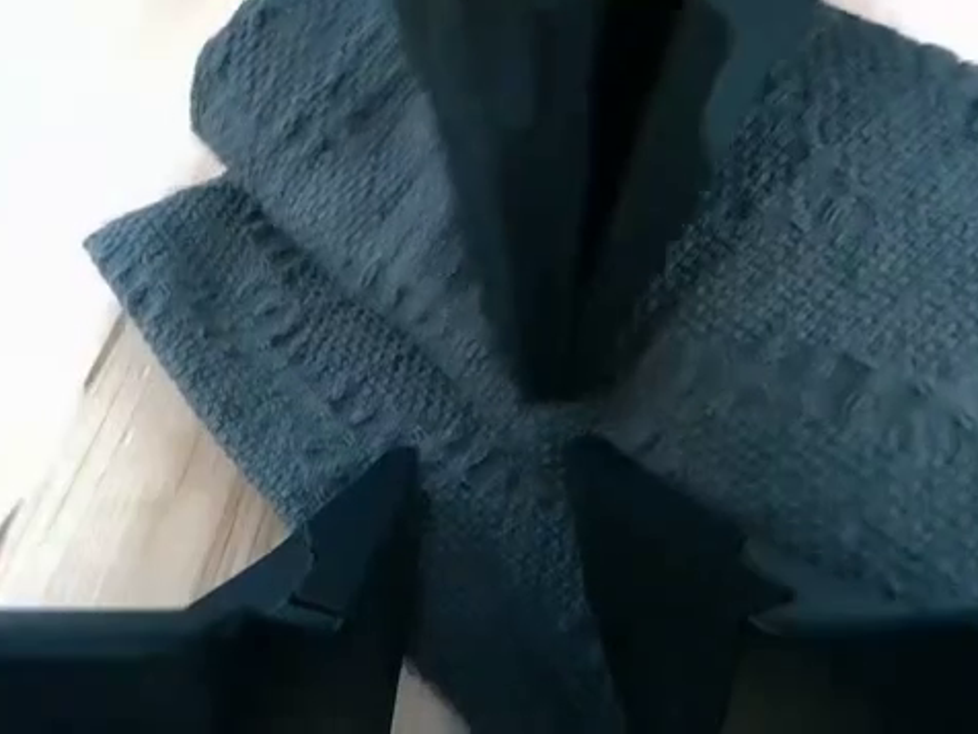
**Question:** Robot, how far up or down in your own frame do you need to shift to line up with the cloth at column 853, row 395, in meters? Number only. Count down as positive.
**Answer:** -0.022

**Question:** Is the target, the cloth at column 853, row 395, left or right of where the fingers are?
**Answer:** right

